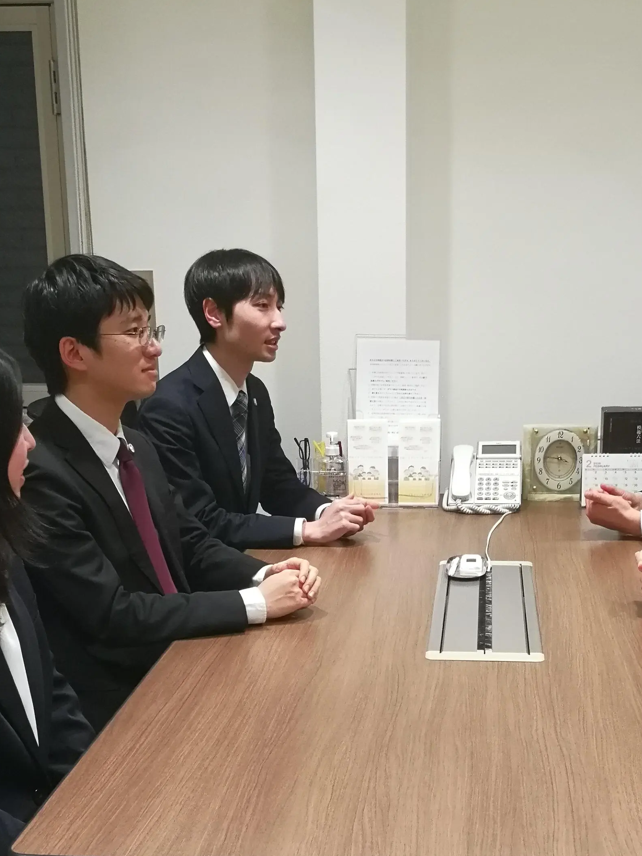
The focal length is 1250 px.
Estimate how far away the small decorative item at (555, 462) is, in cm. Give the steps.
Edge pixels: (522, 450), (596, 449)
Actual size ≈ 18.9 cm
Size in the image = √((596 − 522)² + (450 − 449)²) = 74 px
Depth = focal length × actual size / size in the image = 1250 × 18.9 / 74 = 319.3 cm
